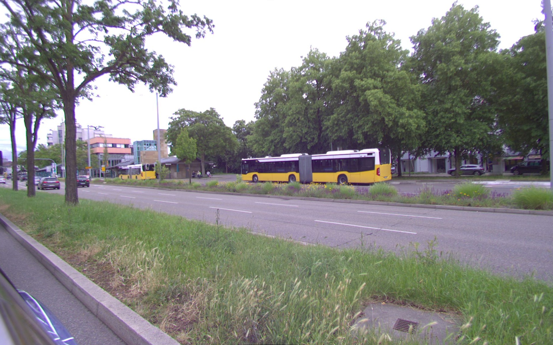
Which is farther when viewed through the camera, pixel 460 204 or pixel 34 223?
pixel 460 204

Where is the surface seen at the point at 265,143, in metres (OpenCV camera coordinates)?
(-0.85, -3.45, 36.96)

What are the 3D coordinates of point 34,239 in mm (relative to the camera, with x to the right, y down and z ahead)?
(-5274, 1466, 6372)

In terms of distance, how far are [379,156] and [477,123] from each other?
9.57 meters

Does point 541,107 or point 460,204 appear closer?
point 460,204

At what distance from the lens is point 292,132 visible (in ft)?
106

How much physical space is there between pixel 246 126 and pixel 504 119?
2338 inches

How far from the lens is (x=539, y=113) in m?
26.8

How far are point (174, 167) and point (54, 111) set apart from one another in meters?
39.9

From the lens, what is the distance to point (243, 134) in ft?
249

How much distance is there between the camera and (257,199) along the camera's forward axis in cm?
1815

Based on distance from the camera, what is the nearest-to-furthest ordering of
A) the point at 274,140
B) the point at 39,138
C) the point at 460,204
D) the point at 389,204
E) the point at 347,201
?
1. the point at 460,204
2. the point at 389,204
3. the point at 347,201
4. the point at 39,138
5. the point at 274,140

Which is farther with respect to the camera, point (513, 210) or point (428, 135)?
point (428, 135)

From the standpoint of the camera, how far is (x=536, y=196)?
33.9 feet

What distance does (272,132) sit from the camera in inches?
1486

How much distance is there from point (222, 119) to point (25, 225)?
44627 mm

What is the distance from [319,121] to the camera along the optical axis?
34.2m

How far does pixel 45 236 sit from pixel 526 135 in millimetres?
37327

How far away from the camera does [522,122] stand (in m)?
25.9

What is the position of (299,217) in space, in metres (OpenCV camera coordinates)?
(0.90, 1.51, 9.61)

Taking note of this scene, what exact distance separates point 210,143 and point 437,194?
144ft

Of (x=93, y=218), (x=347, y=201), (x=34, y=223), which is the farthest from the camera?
(x=347, y=201)

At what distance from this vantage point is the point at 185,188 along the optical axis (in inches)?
1084
